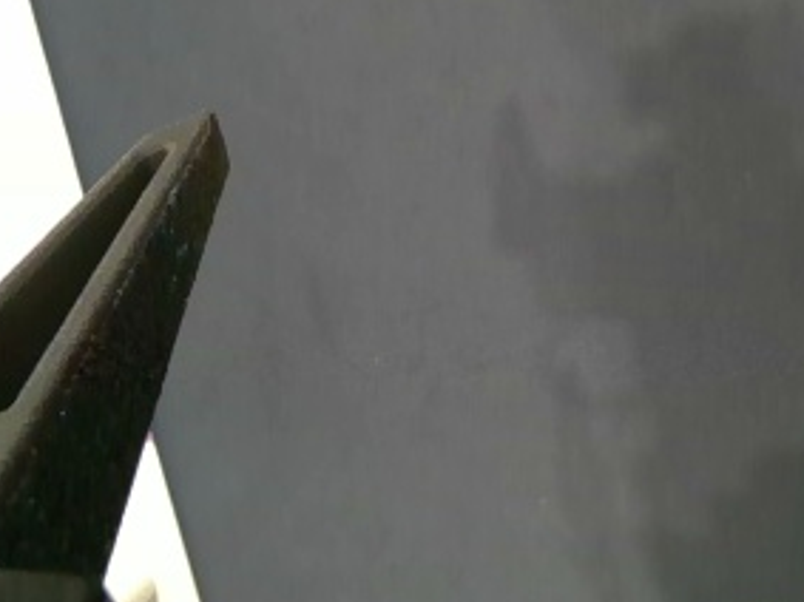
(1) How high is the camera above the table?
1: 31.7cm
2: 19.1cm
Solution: 1
